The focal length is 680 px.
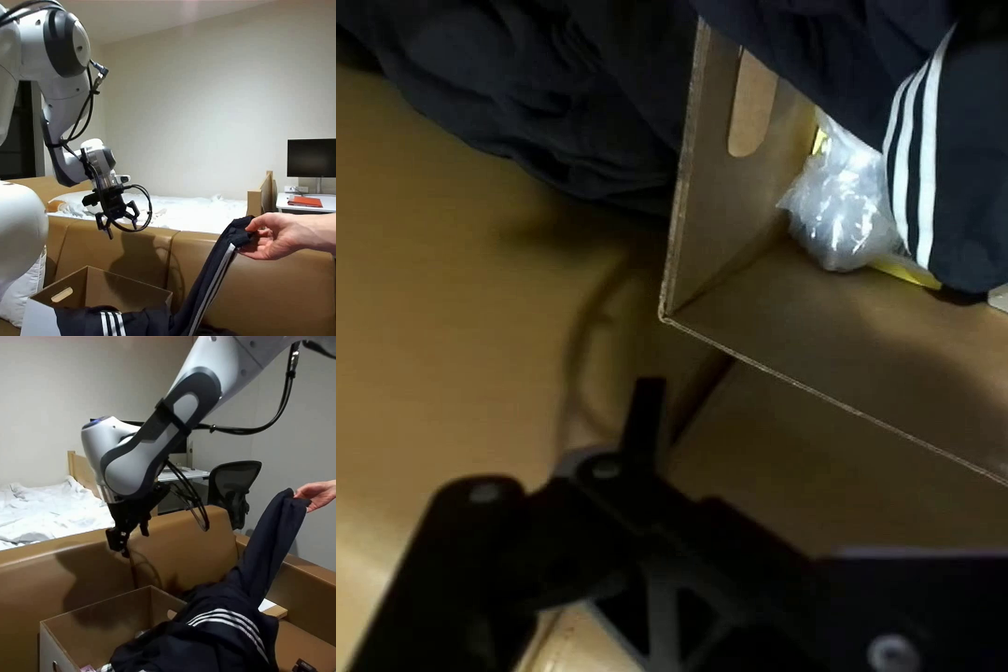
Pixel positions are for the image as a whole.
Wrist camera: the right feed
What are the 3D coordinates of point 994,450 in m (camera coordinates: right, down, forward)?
(0.190, 0.068, 0.389)

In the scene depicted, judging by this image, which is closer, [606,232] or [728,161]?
[728,161]

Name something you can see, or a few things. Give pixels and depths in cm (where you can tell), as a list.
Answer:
- clear plastic bag (843, 210)
- box (875, 359): 45.6 cm

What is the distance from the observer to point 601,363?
44.4 cm

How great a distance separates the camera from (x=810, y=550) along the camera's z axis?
368mm

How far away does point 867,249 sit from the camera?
518mm

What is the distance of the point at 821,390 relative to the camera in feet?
1.363

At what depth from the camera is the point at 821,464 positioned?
0.417 metres

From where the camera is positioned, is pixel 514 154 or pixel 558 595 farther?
pixel 514 154

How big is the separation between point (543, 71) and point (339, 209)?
171mm

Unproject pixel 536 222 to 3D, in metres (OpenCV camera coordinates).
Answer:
(-0.100, -0.084, 0.521)

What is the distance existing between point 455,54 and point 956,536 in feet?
1.603

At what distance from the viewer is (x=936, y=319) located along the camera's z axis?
52.2 cm

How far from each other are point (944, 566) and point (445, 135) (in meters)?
0.563

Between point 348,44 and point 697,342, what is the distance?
0.463 metres

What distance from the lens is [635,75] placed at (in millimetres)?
463

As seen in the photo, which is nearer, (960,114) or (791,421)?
(960,114)

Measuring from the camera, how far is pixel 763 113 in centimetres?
43.5
